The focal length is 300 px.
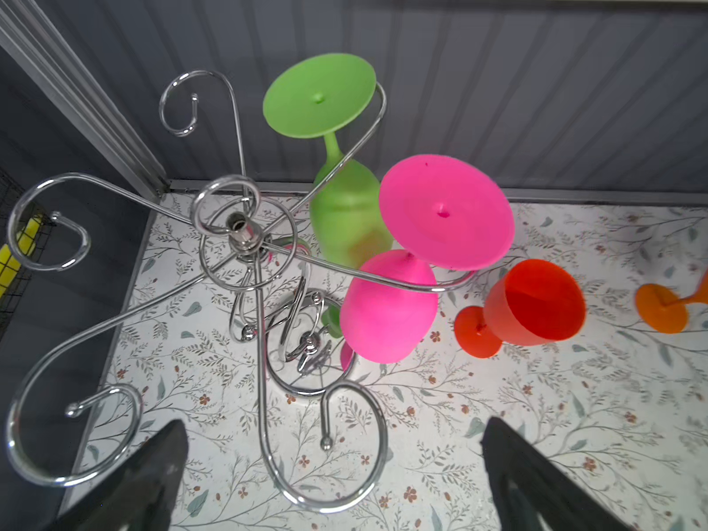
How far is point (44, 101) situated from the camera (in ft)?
1.206

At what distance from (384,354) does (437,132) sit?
1.211ft

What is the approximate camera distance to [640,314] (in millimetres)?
501

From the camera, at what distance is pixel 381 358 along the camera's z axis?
27.6 cm

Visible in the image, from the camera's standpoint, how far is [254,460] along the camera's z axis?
401 mm

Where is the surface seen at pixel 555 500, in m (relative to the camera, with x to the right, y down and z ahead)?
(0.043, 0.048, 0.067)

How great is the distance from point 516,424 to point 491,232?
1.269 feet

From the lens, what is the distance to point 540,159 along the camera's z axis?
0.544 meters

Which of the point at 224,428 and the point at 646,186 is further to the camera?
the point at 646,186

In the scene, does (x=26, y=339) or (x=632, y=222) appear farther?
(x=632, y=222)

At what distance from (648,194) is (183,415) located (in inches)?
34.46

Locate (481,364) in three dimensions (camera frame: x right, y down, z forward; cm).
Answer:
(19.0, 14.0, 46.4)

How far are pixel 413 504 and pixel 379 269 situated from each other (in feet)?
1.112

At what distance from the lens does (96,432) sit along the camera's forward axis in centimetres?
40.2

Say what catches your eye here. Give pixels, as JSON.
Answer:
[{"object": "green wine glass", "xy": [345, 211]}, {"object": "pink wine glass", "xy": [389, 308]}, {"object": "chrome wine glass rack", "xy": [240, 230]}]

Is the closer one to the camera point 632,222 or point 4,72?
point 4,72

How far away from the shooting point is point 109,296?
18.90 inches

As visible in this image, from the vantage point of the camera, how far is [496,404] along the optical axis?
0.444 m
